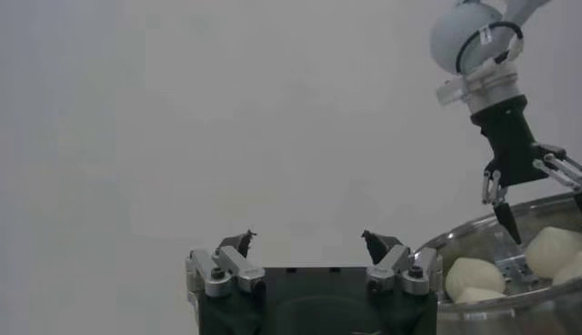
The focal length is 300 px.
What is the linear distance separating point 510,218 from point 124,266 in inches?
29.75

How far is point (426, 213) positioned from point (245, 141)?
461 millimetres

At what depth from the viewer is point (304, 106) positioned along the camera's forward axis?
0.73 m

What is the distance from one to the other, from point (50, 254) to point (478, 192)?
1.01 m

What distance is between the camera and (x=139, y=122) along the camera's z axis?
2.315 feet

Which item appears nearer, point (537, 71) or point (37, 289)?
point (37, 289)

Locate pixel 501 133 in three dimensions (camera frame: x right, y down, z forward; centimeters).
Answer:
(27.2, -4.6, 38.5)

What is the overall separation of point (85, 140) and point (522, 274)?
0.88 meters

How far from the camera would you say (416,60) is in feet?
2.47

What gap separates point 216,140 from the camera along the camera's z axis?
71.1cm

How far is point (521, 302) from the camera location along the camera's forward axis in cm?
24.5

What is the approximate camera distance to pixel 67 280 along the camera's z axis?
0.67 metres

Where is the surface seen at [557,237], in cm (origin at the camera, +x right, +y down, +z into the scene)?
(33.4, 8.6, 37.3)

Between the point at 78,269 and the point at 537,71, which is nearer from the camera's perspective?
the point at 78,269

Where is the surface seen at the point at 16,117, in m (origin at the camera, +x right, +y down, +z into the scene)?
(-0.637, -0.117, 0.684)

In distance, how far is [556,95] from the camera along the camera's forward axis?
753mm

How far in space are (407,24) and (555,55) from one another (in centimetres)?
39.3

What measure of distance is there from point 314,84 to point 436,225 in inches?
17.47

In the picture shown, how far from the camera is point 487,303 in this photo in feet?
0.85

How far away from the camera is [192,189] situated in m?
0.70
